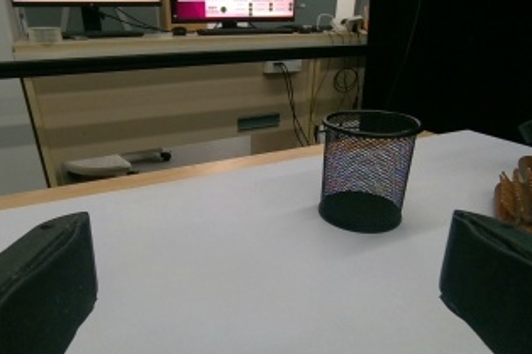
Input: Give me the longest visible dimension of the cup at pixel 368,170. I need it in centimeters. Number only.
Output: 12.6
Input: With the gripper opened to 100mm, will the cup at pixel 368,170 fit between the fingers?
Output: yep
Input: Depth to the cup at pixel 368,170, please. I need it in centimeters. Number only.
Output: 32.6
